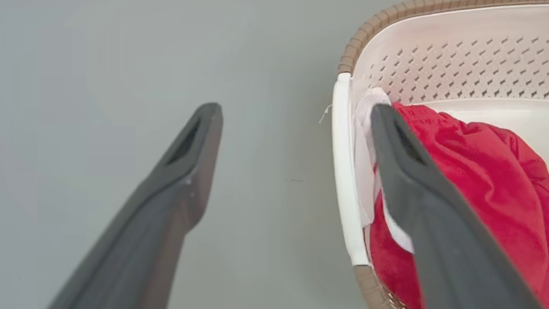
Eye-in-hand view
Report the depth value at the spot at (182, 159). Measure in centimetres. Roughly 8.8 cm from the viewpoint.
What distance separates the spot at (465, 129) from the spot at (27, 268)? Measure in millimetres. That's roughly 404 mm.
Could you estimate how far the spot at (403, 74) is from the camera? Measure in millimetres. Its depth is about 319 mm.
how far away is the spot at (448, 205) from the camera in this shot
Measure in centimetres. Its depth is about 7.5 cm.
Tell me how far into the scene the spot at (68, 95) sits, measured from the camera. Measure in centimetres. Around 41.8 cm.
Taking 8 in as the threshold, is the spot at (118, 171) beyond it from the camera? yes
